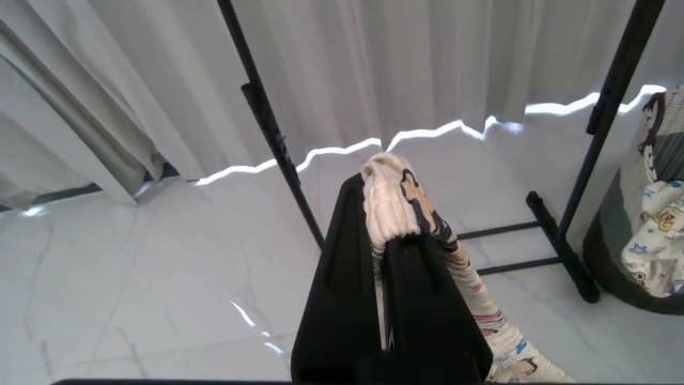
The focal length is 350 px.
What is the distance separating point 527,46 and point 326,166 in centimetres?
91.3

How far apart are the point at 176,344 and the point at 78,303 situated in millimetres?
540

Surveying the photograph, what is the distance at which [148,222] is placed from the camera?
1580 millimetres

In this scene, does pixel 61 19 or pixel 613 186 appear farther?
pixel 61 19

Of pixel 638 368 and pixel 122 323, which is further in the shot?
pixel 122 323

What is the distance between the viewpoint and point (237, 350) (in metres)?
1.078

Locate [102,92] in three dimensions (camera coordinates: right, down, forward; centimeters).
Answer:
(-97.0, -41.9, 139.4)

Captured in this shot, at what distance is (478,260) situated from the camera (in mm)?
1106

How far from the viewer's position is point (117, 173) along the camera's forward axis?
5.305ft

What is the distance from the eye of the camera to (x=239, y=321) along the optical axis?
45.20 inches

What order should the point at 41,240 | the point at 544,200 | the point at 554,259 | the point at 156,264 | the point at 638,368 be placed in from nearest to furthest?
the point at 638,368 < the point at 554,259 < the point at 544,200 < the point at 156,264 < the point at 41,240

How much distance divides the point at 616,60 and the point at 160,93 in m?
1.435

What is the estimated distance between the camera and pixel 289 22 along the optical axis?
3.981 ft

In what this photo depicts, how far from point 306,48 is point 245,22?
0.749ft

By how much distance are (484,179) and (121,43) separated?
1.418 metres

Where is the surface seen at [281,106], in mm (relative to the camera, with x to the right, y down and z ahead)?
(-243, -370, 1443)

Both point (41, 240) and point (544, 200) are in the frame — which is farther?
point (41, 240)

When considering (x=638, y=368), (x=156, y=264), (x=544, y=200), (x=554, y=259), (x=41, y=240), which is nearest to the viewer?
(x=638, y=368)

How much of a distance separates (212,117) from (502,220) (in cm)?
122.4

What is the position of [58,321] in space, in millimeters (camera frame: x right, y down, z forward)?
(-1074, 481, 1304)

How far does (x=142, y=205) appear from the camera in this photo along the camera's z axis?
1.673m

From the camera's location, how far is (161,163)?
1727 millimetres

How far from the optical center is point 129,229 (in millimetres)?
1573
